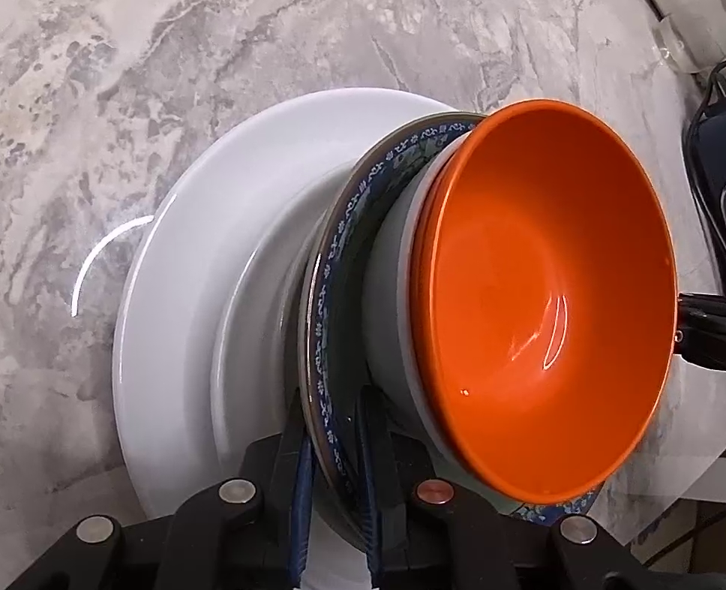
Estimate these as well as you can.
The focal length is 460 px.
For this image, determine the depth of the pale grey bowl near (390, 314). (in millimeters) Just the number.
107
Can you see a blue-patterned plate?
yep
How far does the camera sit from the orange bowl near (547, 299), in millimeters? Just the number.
160
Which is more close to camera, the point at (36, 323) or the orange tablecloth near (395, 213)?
no orange tablecloth visible
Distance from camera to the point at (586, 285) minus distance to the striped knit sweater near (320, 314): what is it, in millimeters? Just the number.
no striped knit sweater in view
